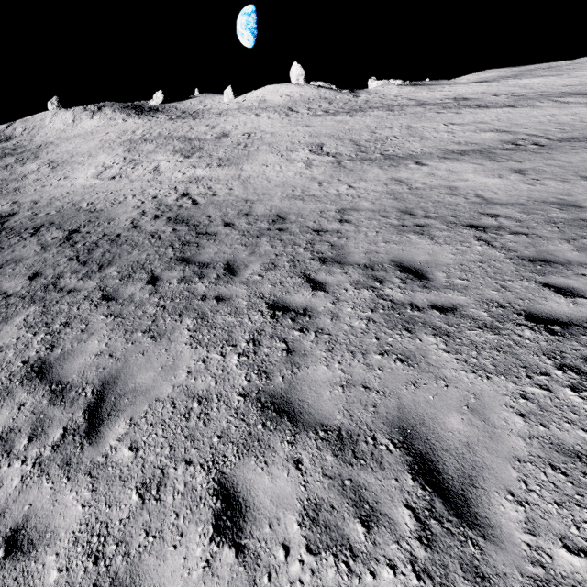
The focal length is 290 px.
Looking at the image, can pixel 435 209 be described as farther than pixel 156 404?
Yes

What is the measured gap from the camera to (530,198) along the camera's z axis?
886 centimetres

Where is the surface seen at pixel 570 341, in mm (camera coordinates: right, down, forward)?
(3645, 635, 3869)

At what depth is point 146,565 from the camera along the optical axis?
2.46 metres

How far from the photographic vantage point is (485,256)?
616 cm

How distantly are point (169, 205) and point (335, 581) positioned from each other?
15.1 meters

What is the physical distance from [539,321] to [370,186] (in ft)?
31.6

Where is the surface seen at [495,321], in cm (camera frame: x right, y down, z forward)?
(303, 42, 439)

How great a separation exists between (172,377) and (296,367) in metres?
1.81

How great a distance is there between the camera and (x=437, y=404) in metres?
3.34

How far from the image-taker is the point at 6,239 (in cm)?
1216

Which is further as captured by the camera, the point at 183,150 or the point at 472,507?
the point at 183,150

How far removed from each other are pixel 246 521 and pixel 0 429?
371cm

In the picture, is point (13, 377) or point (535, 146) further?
point (535, 146)

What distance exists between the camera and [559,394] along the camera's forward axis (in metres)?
3.24

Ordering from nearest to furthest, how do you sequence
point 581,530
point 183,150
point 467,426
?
point 581,530 → point 467,426 → point 183,150

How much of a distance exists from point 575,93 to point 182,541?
36160 mm

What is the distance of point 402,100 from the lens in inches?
1304

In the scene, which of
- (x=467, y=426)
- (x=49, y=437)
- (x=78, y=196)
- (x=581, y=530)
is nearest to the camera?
(x=581, y=530)

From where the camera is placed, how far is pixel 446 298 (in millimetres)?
5062

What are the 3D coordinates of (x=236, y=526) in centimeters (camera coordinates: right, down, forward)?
(-51, 208, 261)

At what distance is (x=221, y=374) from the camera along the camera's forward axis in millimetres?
4188

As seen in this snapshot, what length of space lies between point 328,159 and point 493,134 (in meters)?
9.53
